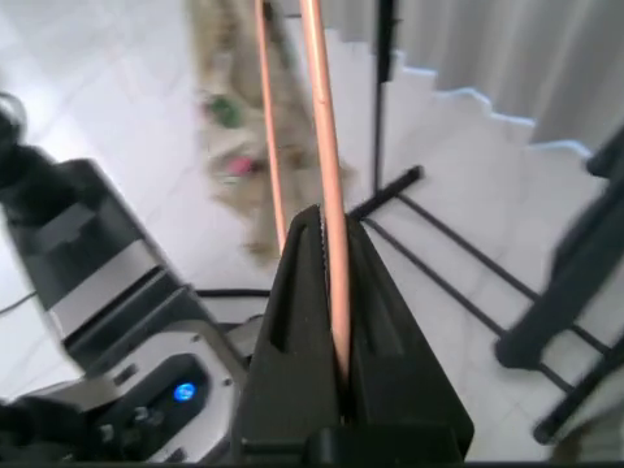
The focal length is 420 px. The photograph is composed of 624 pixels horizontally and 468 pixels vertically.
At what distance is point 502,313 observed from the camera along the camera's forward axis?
1.095 m

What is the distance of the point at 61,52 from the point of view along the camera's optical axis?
207.1 centimetres

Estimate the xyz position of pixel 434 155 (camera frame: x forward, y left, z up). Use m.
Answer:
(1.447, -0.413, 0.267)

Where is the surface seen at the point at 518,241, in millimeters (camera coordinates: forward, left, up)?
(1219, -582, -20)

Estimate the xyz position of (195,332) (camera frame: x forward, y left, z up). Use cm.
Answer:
(44.5, 12.6, -10.6)

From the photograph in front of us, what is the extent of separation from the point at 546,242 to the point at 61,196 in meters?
1.195

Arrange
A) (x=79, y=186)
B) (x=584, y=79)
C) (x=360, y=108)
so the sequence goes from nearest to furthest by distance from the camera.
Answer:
(x=79, y=186) → (x=584, y=79) → (x=360, y=108)

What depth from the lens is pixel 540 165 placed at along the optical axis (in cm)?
136.9

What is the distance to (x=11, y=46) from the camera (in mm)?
2180

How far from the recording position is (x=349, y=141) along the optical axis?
1523mm

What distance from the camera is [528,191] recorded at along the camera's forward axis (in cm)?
131.7

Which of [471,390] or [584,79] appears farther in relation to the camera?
[584,79]

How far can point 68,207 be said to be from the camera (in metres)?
0.533

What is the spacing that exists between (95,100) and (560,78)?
178.0 cm

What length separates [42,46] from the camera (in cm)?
213.9

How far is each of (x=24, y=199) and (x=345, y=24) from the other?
168.5 centimetres

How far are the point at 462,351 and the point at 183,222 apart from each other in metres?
0.906

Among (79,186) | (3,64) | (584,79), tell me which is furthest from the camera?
(3,64)

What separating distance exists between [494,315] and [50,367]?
1.184 meters

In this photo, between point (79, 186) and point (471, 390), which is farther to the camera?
point (471, 390)

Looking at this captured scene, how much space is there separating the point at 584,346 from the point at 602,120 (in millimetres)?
690

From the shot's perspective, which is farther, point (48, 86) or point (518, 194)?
point (48, 86)

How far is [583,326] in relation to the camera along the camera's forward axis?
41.49 inches
